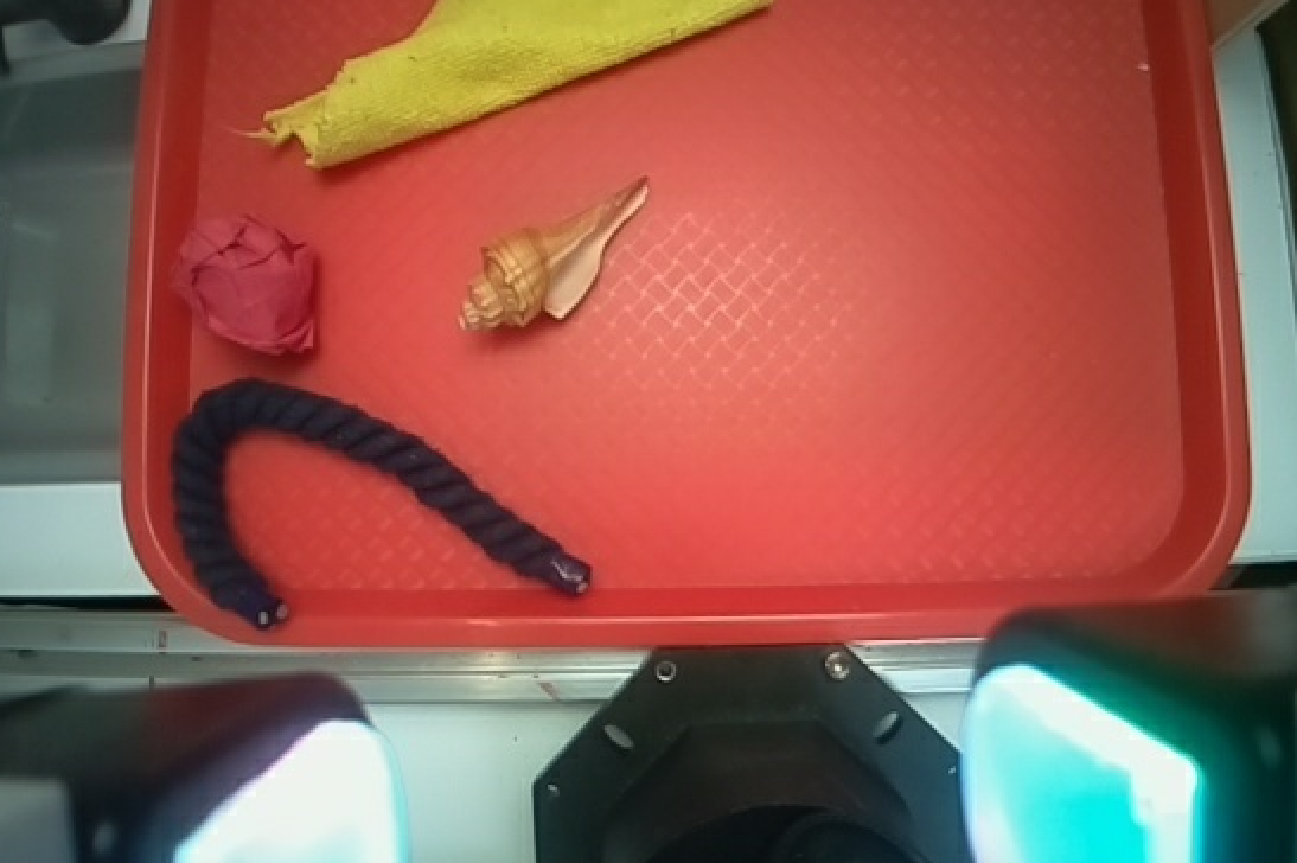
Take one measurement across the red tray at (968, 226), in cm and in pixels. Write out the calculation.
Real size: about 42.4 cm
Edges: (131, 257), (1234, 257)
Size in the image = 1234 - 131 = 1103 px
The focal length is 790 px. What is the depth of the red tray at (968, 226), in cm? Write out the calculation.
Depth = focal length * real size / size in the image = 790 * 42.4 / 1103 = 30.4 cm
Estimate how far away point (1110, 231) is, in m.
0.304
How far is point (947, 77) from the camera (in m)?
0.306
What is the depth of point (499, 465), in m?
0.293
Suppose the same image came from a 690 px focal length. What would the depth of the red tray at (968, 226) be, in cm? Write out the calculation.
Depth = focal length * real size / size in the image = 690 * 42.4 / 1103 = 26.5 cm
